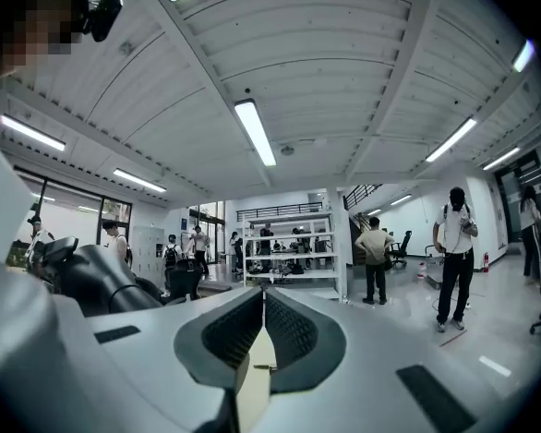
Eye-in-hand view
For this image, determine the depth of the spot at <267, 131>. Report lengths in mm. 2001 mm.
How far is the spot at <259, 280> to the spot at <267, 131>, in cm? 345.4 cm.
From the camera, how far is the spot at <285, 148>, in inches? 76.2 in.
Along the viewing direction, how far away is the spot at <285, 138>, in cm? 218.7 cm.
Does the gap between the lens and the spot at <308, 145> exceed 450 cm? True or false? False.
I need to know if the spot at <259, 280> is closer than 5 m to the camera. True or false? True.
